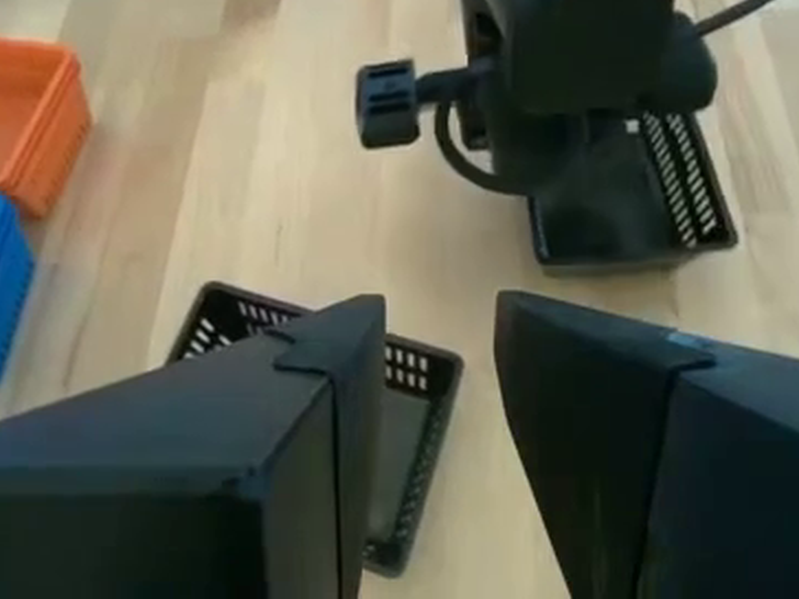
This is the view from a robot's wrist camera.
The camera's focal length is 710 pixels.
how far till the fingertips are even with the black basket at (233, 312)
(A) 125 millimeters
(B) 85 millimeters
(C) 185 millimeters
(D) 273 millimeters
D
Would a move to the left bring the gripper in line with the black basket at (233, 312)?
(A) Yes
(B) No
A
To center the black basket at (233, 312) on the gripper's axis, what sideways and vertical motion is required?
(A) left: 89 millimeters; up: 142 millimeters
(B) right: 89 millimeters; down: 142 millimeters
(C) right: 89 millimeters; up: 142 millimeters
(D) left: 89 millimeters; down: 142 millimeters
D
